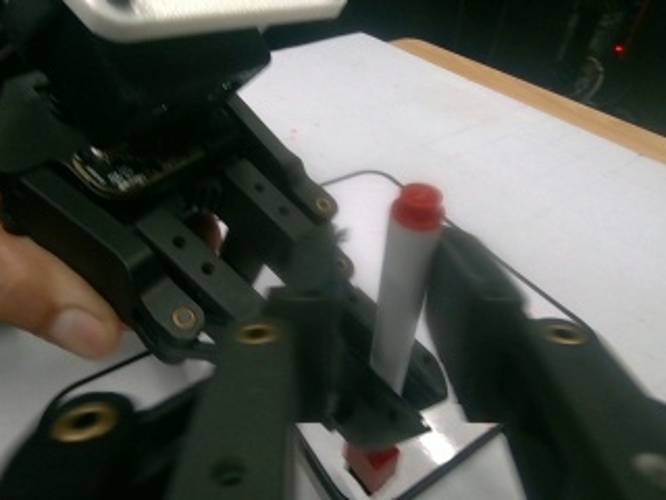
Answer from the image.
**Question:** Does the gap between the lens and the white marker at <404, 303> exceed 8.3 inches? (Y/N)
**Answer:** N.

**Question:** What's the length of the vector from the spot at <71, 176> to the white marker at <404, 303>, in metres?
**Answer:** 0.085 metres.

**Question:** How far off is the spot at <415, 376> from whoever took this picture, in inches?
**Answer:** 4.7 inches.

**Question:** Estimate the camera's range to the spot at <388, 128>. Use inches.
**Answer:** 16.3 inches.

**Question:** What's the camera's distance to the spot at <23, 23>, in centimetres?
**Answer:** 10.5 centimetres.

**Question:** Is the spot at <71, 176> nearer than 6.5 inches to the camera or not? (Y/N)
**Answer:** Y.

